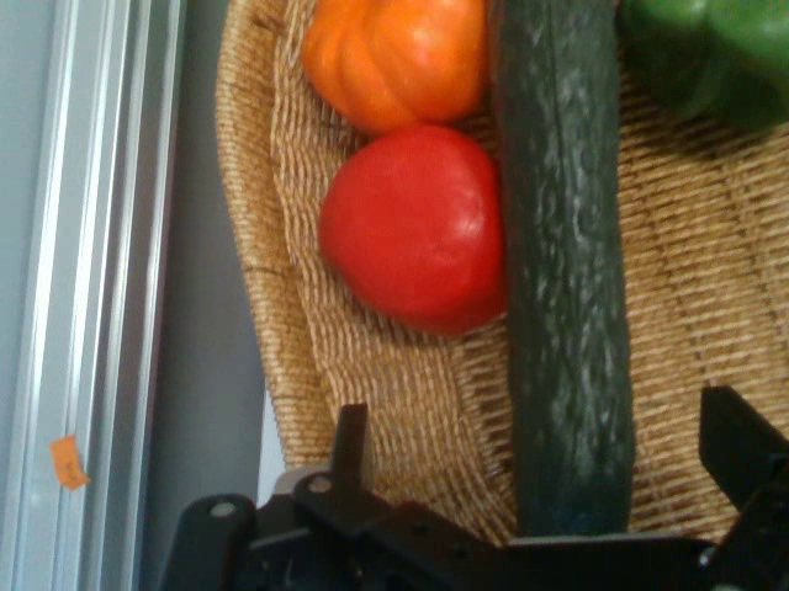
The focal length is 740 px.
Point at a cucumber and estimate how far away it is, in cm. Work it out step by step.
Location: (567, 283)
Edges: (509, 269), (622, 264)
Size in pixels = √((622 - 509)² + (269 - 264)²) = 113 px
Real size ≈ 3.2 cm
Distance from the camera = focal length · real size / size in pixels = 740 · 3.2 / 113 = 21.0 cm
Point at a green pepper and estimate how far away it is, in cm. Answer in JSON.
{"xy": [715, 49], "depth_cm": 23.3}
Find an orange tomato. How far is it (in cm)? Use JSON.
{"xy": [395, 54], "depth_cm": 24.9}
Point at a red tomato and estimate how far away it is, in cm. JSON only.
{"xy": [414, 228], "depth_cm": 23.9}
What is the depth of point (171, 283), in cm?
49.4
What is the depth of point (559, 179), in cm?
21.4
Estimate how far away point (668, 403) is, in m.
0.267
